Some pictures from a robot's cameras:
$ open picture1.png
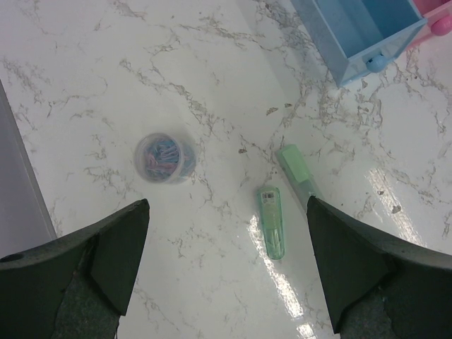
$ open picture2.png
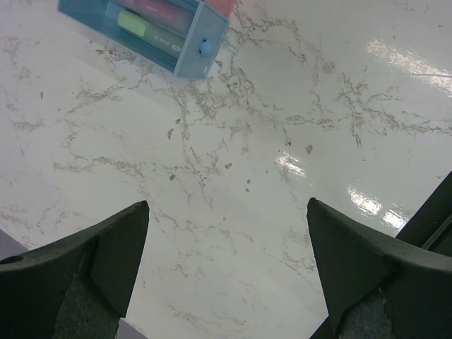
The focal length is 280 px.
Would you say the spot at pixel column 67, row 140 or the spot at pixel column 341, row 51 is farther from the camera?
the spot at pixel column 67, row 140
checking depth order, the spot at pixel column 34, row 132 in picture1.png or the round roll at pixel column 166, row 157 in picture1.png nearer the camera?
the round roll at pixel column 166, row 157 in picture1.png
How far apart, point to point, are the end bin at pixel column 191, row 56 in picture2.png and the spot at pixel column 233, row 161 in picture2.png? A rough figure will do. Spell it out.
fourteen centimetres
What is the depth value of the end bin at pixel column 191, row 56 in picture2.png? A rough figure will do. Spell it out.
twenty-nine centimetres
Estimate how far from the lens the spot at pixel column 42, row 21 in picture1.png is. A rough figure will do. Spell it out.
forty-two centimetres
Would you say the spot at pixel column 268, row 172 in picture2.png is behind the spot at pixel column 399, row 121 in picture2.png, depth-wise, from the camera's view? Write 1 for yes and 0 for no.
1
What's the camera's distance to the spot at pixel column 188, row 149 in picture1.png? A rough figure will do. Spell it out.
thirty-five centimetres
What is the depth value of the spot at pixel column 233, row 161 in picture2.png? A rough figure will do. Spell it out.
thirty-six centimetres
